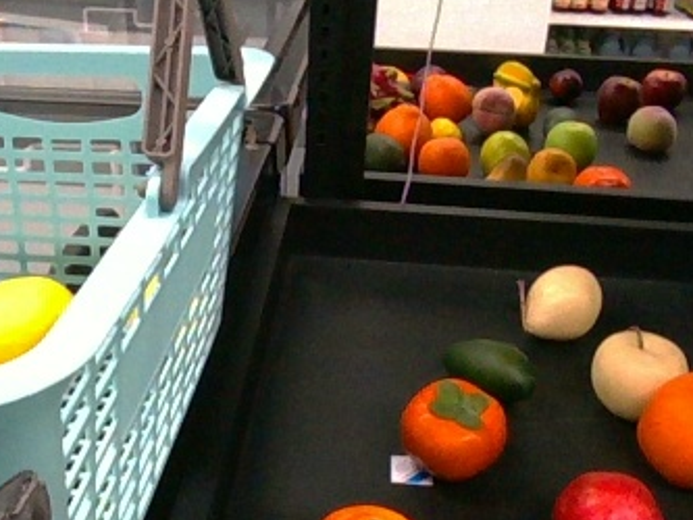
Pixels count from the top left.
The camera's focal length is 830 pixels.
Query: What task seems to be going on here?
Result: The robot or gripper seems to be moving fruit between a black tray and a basket.
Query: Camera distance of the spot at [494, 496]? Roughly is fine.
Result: Close to 669 mm.
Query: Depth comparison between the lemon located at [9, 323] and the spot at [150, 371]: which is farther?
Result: The lemon located at [9, 323].
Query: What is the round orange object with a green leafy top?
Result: A persimmon
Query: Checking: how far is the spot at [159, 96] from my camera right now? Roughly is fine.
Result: Depth: 304 mm.
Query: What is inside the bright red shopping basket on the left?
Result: The basket is light blue-green, not red, and a yellow fruit can be seen in it.
